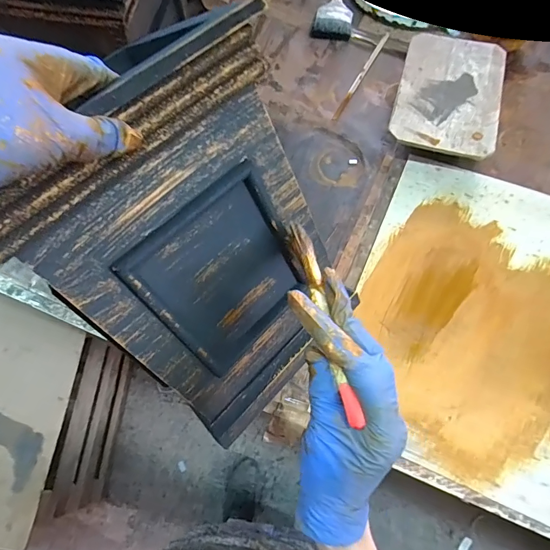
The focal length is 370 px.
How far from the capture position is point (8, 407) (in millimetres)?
788

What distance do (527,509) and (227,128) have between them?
1.695 feet

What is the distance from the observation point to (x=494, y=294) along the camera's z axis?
1.710 feet

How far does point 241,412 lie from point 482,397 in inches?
12.61

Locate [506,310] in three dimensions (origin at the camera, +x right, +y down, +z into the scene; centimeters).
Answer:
(31.8, 4.9, 51.3)

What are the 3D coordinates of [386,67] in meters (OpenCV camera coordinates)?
(0.205, -0.381, 0.686)

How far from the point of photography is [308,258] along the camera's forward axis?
282 millimetres

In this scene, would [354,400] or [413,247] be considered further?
[413,247]

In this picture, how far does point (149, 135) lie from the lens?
225 millimetres

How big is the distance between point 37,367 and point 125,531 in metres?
0.573

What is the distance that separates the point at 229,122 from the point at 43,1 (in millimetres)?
252

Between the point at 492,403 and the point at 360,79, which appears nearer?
the point at 492,403

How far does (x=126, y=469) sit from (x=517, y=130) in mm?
1272

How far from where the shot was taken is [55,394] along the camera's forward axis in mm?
800

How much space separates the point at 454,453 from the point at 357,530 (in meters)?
0.274

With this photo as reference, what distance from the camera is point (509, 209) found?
0.570 meters

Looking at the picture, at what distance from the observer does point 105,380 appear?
1.033m

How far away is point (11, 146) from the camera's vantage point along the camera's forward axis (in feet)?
0.508

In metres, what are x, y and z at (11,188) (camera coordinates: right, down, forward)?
(-0.135, -0.044, 0.190)

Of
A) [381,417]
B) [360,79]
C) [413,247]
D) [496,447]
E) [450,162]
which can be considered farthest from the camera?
[360,79]

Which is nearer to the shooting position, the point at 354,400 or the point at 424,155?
the point at 354,400

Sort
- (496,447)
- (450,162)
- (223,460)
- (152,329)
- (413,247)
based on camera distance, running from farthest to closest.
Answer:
1. (223,460)
2. (450,162)
3. (413,247)
4. (496,447)
5. (152,329)

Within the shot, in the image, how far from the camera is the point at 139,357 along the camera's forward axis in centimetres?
28.0
